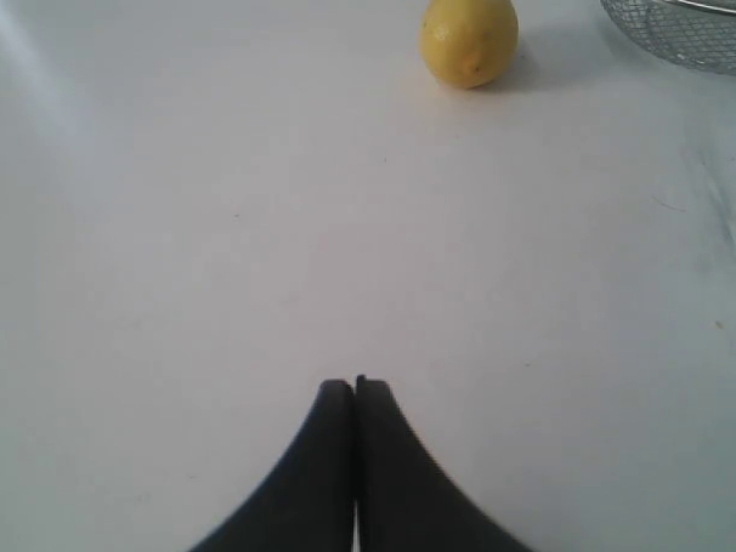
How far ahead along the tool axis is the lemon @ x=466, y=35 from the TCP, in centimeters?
24.2 cm.

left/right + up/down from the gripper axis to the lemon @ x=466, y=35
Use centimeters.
Right by 6.3 cm, then up by 7.4 cm.

